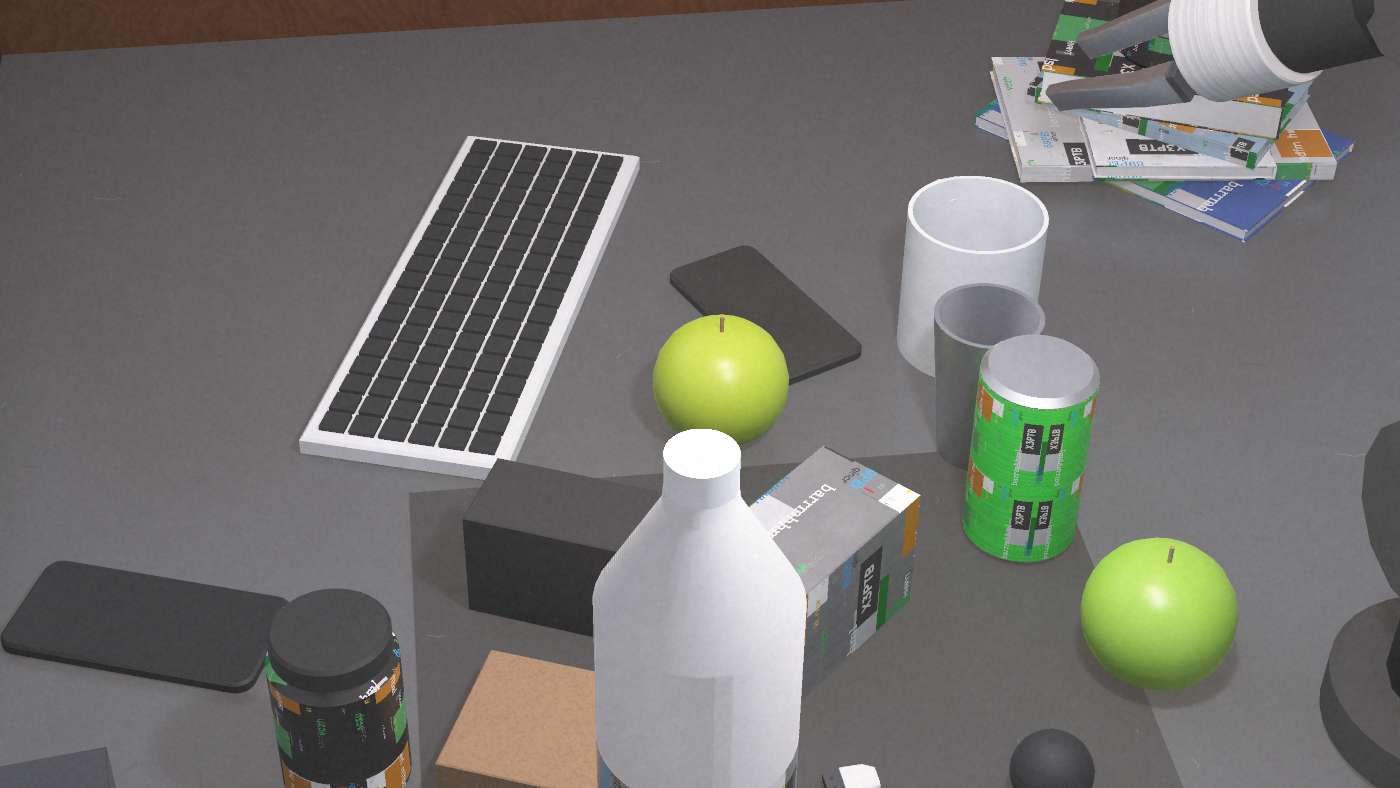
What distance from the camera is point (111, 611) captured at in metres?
1.188

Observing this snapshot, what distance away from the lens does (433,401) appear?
4.341 ft

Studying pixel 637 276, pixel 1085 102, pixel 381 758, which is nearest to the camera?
pixel 381 758

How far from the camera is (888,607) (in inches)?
46.93

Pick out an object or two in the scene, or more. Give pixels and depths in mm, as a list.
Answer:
- mug [967, 226]: 1398 mm
- bottle [698, 637]: 841 mm

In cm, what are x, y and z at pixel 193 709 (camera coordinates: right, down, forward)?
(-27.0, 16.8, 114.3)

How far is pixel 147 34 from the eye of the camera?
1.691 m

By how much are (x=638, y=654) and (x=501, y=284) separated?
60.8 cm

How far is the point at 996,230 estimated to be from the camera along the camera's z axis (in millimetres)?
1394

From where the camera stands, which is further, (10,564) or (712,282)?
(712,282)

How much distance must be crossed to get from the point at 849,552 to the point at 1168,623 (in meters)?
0.169

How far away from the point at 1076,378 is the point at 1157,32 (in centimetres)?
30.4

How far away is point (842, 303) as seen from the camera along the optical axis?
1437 mm

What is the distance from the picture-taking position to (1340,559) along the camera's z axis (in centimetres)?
124.6

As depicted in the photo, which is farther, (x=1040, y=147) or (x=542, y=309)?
(x=1040, y=147)

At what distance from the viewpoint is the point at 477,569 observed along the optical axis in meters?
1.180

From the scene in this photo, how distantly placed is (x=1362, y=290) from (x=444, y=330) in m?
0.621

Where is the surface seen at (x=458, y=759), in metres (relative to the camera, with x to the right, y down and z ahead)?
(-0.123, 0.185, 1.086)
